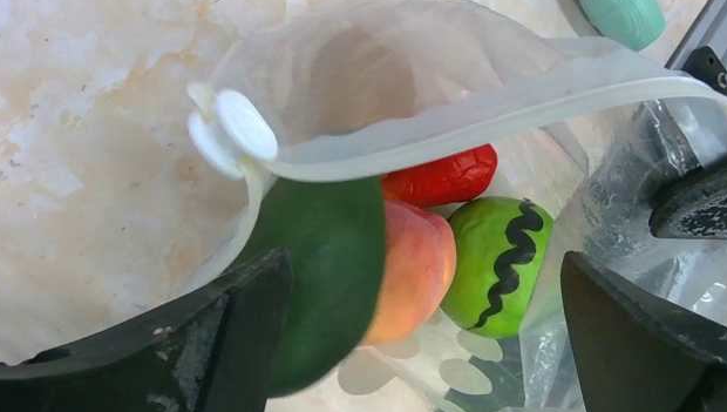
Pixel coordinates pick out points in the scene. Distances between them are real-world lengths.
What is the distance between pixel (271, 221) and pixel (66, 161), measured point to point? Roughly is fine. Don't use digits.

one hundred forty-one millimetres

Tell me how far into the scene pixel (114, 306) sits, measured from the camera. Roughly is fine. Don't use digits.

two hundred sixty-five millimetres

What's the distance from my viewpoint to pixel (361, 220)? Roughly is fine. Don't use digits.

one hundred seventy-four millimetres

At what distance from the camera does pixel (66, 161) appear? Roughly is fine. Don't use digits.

two hundred sixty millimetres

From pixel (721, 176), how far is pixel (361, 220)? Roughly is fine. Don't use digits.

one hundred eight millimetres

